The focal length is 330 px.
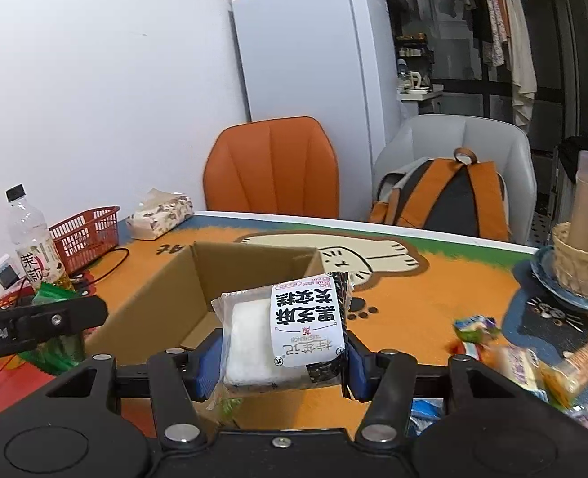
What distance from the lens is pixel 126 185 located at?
89.5cm

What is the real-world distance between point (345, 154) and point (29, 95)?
40.73 inches

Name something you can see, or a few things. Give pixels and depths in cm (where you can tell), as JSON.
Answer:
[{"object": "orange chair", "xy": [272, 165], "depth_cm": 119.9}, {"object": "backpack", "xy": [447, 197], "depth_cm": 73.6}, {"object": "black-and-white label", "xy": [287, 332], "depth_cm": 12.4}, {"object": "woven holder", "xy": [586, 270]}]

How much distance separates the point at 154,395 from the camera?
0.067 m

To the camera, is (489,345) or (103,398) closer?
(103,398)

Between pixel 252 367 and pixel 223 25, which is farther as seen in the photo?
pixel 223 25

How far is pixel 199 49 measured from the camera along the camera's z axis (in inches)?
41.32

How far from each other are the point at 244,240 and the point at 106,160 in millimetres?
530

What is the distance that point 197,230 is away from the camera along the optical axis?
0.698 metres

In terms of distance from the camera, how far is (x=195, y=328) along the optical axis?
379 millimetres

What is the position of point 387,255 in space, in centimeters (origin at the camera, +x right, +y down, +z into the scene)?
(14.3, 2.5, 50.1)

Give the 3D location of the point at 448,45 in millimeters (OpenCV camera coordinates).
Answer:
(1486, -1856, 2568)

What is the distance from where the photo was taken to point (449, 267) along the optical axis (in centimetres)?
44.7

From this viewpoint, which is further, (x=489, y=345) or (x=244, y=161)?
(x=244, y=161)

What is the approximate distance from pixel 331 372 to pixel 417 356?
0.774 ft

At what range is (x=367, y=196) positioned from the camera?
3.989 feet

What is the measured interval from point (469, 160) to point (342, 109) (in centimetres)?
53.1

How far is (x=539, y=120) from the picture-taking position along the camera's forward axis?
235.3 cm
